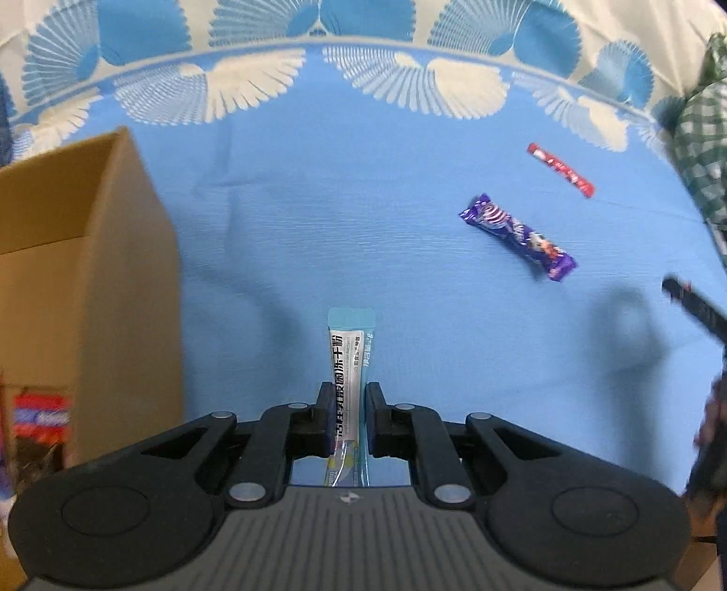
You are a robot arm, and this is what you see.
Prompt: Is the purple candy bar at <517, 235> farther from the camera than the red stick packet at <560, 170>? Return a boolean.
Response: false

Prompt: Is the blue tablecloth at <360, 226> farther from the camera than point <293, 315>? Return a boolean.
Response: true

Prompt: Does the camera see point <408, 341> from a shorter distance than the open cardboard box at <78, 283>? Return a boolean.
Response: false

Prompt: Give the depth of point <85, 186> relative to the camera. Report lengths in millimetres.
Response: ~181 millimetres

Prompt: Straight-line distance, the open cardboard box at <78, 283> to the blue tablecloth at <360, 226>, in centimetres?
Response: ~22.3 centimetres

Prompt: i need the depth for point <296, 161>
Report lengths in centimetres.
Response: ~31.7 centimetres

